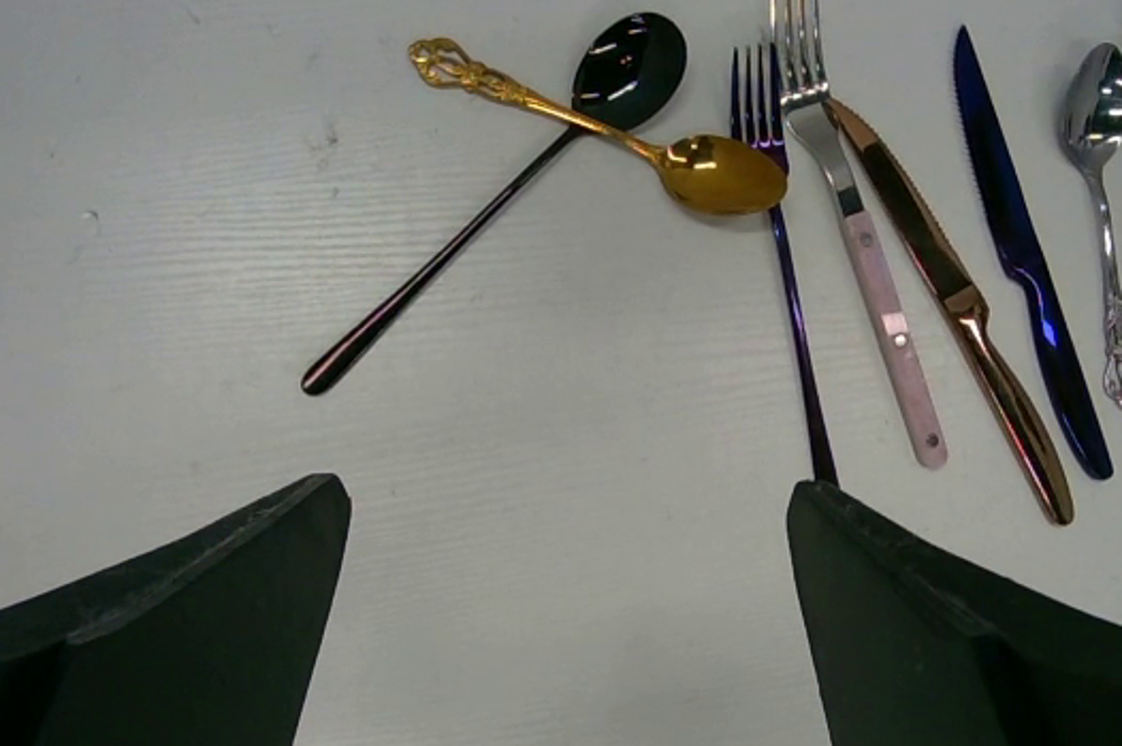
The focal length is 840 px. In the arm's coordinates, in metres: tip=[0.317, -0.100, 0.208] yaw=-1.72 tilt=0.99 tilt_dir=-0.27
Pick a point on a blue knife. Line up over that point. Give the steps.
Blue knife: pixel (1001, 195)
Spot straight below the gripper: (504, 487)
Error right in the picture ≈ 0.219 m
Error up in the picture ≈ 0.131 m
Picture right, in the arm's axes = (cos(yaw), sin(yaw)) = (cos(-1.72), sin(-1.72)) = (-0.149, -0.989)
Picture up, in the arm's axes = (-sin(yaw), cos(yaw)) = (0.989, -0.149)
Move = error right · picture right + error up · picture up = 0.219 · (-0.149, -0.989) + 0.131 · (0.989, -0.149) = (0.097, -0.236) m
Goal = tip + move = (0.317, -0.100) + (0.097, -0.236) = (0.414, -0.336) m
Distance to move = √(0.097² + (-0.236)²) = 0.255 m
Lined up to begin with (within 0.02 m)? 0.255 ≥ 0.02, so no
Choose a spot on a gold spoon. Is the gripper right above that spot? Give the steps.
Gold spoon: pixel (722, 175)
Spot straight below the gripper: (504, 487)
Error right in the picture ≈ 0.085 m
Error up in the picture ≈ 0.126 m
Picture right, in the arm's axes = (cos(yaw), sin(yaw)) = (cos(-1.72), sin(-1.72)) = (-0.149, -0.989)
Picture up, in the arm's axes = (-sin(yaw), cos(yaw)) = (0.989, -0.149)
Move = error right · picture right + error up · picture up = 0.085 · (-0.149, -0.989) + 0.126 · (0.989, -0.149) = (0.112, -0.103) m
Goal = tip + move = (0.317, -0.100) + (0.112, -0.103) = (0.429, -0.203) m
Distance to move = √(0.112² + (-0.103)²) = 0.152 m
Lined up (within 0.02 m)? 0.152 ≥ 0.02, so no
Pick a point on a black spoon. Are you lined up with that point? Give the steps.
Black spoon: pixel (632, 69)
Spot straight below the gripper: (504, 487)
Error right in the picture ≈ 0.047 m
Error up in the picture ≈ 0.167 m
Picture right, in the arm's axes = (cos(yaw), sin(yaw)) = (cos(-1.72), sin(-1.72)) = (-0.149, -0.989)
Picture up, in the arm's axes = (-sin(yaw), cos(yaw)) = (0.989, -0.149)
Move = error right · picture right + error up · picture up = 0.047 · (-0.149, -0.989) + 0.167 · (0.989, -0.149) = (0.158, -0.071) m
Goal = tip + move = (0.317, -0.100) + (0.158, -0.071) = (0.475, -0.171) m
Distance to move = √(0.158² + (-0.071)²) = 0.173 m
Lined up (within 0.02 m)? 0.173 ≥ 0.02, so no
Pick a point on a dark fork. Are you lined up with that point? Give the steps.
Dark fork: pixel (756, 109)
Spot straight below the gripper: (504, 487)
Error right in the picture ≈ 0.104 m
Error up in the picture ≈ 0.160 m
Picture right, in the arm's axes = (cos(yaw), sin(yaw)) = (cos(-1.72), sin(-1.72)) = (-0.149, -0.989)
Picture up, in the arm's axes = (-sin(yaw), cos(yaw)) = (0.989, -0.149)
Move = error right · picture right + error up · picture up = 0.104 · (-0.149, -0.989) + 0.160 · (0.989, -0.149) = (0.143, -0.127) m
Goal = tip + move = (0.317, -0.100) + (0.143, -0.127) = (0.460, -0.227) m
Distance to move = √(0.143² + (-0.127)²) = 0.191 m
Lined up (within 0.02 m)? 0.191 ≥ 0.02, so no
